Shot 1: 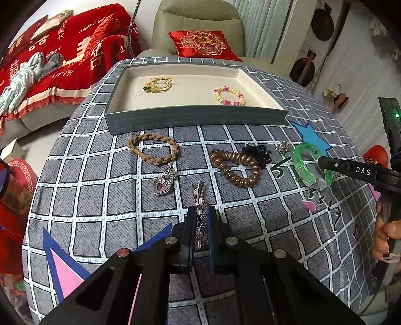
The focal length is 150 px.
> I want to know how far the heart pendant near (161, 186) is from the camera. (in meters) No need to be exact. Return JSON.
{"estimate_m": 0.15}
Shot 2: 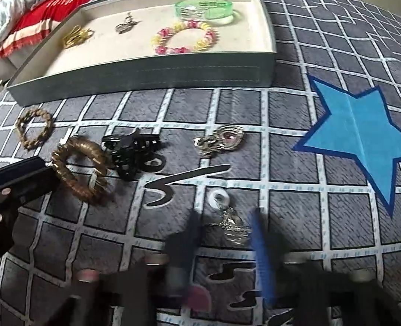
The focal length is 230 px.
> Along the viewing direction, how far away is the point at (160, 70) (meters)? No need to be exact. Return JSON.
{"estimate_m": 0.17}
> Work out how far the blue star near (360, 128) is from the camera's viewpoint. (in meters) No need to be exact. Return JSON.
{"estimate_m": 0.15}
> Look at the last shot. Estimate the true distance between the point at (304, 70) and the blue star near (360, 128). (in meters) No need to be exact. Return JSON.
{"estimate_m": 0.08}
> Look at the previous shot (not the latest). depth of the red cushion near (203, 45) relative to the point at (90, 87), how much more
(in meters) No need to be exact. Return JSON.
{"estimate_m": 0.12}
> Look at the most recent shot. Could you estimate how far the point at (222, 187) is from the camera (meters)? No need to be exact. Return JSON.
{"estimate_m": 0.14}
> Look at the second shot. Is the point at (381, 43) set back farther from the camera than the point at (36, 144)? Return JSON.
{"estimate": true}
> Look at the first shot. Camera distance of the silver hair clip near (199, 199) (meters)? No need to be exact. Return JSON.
{"estimate_m": 0.15}
